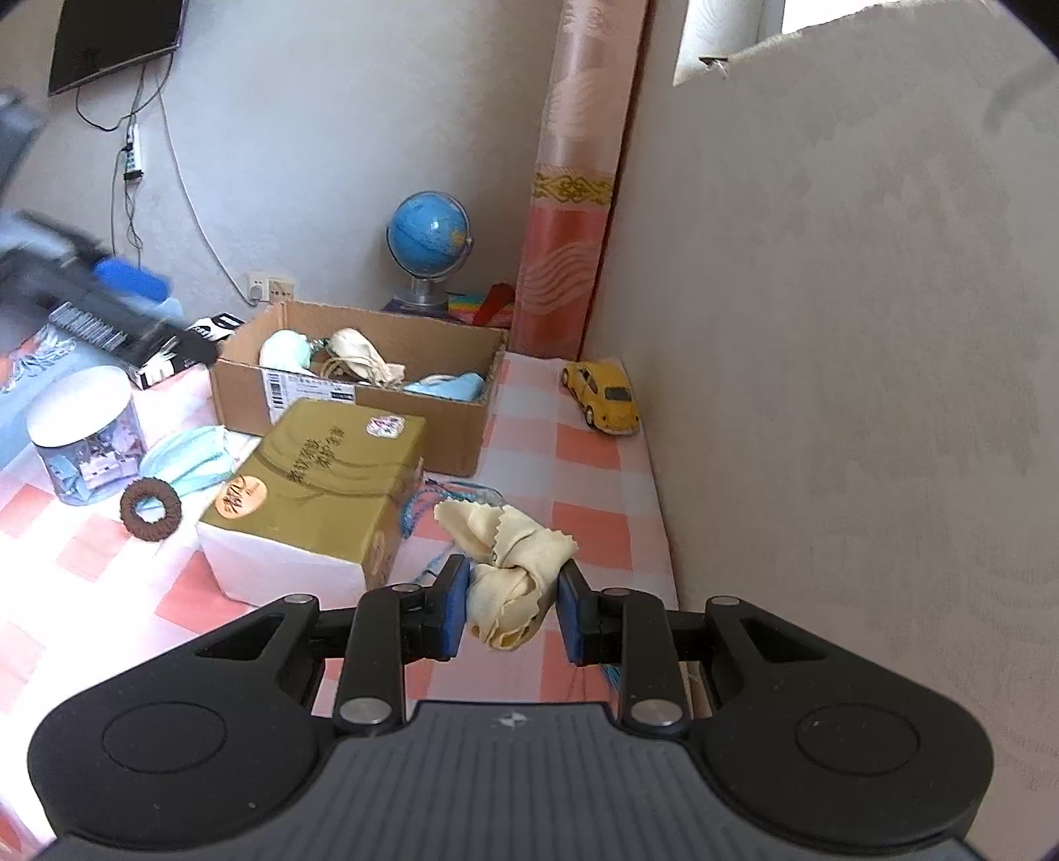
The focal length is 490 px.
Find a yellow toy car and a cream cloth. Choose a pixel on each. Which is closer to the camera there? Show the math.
Yellow toy car: pixel (601, 387), depth ~ 44.5 cm
Cream cloth: pixel (520, 557), depth ~ 13.3 cm
Comparison: 13.3 < 44.5
Closer to the camera: cream cloth
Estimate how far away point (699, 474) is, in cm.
31.5
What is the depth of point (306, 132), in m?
1.049
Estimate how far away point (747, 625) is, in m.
0.082
